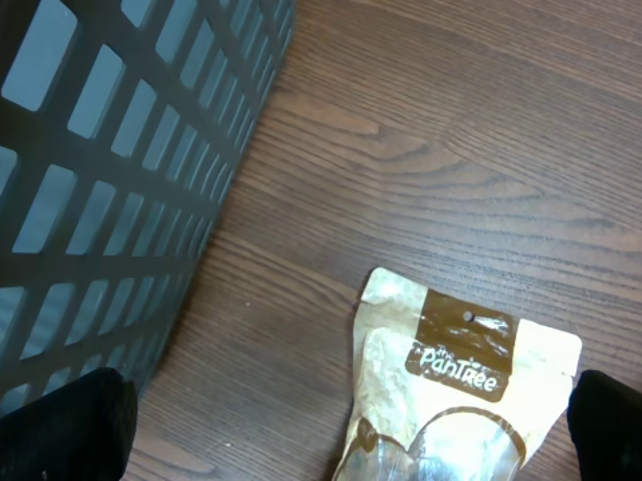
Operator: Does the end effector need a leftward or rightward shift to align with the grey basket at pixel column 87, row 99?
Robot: Left, as far as I can tell.
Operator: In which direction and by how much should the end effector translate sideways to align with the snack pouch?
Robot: Probably 0.088 m to the right.
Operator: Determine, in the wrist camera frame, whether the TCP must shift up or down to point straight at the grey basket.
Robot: Up, as the camera sees it.
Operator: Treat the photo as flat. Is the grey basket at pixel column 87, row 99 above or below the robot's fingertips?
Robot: The grey basket at pixel column 87, row 99 appears above the robot's fingertips in the photo.
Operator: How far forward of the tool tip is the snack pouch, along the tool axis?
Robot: The snack pouch is 0.160 m ahead.
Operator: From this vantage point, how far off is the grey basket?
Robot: Roughly 0.123 m from the viewpoint.
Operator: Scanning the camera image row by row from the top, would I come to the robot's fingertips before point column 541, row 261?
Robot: No.
